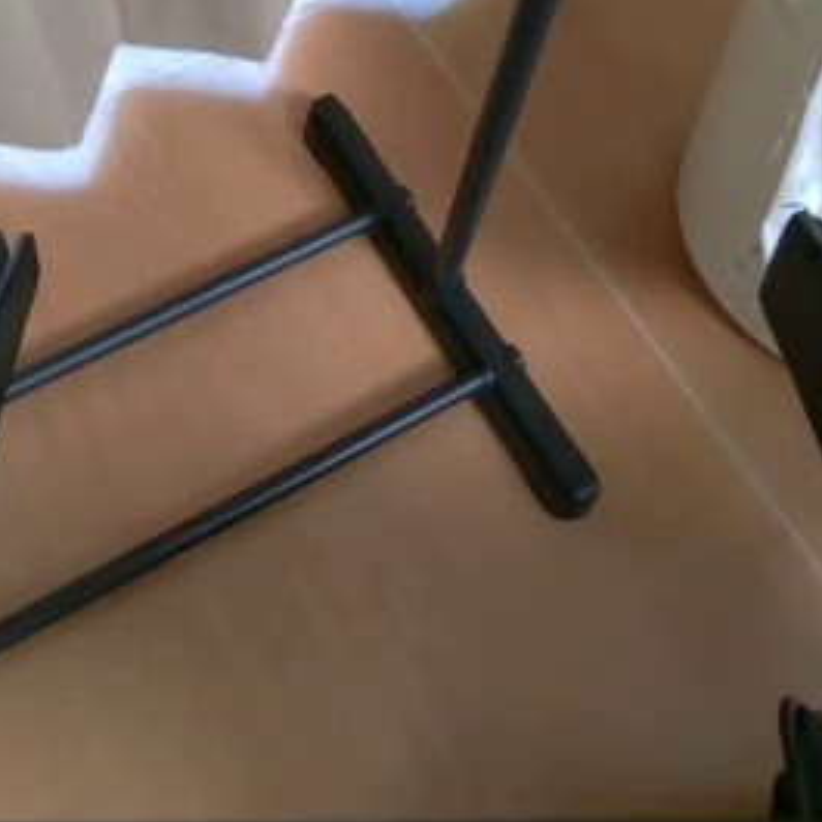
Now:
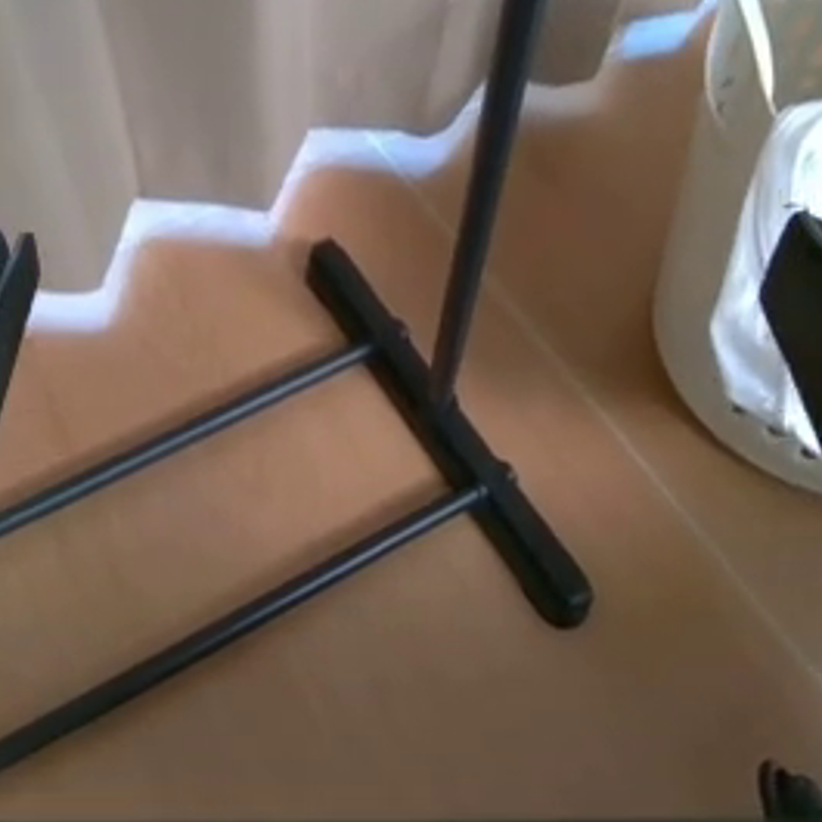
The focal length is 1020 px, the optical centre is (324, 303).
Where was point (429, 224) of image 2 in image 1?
[436, 73]
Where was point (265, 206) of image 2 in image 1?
[261, 55]
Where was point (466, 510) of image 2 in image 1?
[470, 396]
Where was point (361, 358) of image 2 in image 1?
[363, 228]
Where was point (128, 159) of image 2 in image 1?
[111, 9]
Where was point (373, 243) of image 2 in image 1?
[376, 95]
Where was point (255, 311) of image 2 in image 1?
[248, 171]
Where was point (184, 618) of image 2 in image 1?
[173, 504]
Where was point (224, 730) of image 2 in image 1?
[215, 620]
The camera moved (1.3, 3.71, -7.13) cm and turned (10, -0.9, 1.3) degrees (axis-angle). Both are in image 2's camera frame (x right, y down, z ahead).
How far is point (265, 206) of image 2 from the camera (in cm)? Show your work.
In image 1: (261, 55)
Lens distortion: small
Without the rotation = (261, 55) rotated by (-10, 0.9, -1.3) degrees = (275, 239)
Shift in y = 239 − 206 = 33 px
Pixels from centre = 239 − 303 = -64 px
Depth = (focal length × move down − pixels from centre × move ahead) / shift = (1020 × 3.71 − (-64) × (-7.13)) / 33 = (3784.2 − 456.32) / 33 = 3327.88 / 33 = 100.8 cm
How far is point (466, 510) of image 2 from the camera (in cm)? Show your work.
In image 1: (470, 396)
Lens distortion: small
Without the rotation = (470, 396) rotated by (-10, 0.9, -1.3) degrees = (496, 577)
Shift in y = 577 − 510 = 67 px
Pixels from centre = 577 − 303 = 274 px
Depth = (focal length × move down − pixels from centre × move ahead) / shift = (1020 × 3.71 − 274 × (-7.13)) / 67 = (3784.2 − (-1953.62)) / 67 = 5737.82 / 67 = 85.6 cm
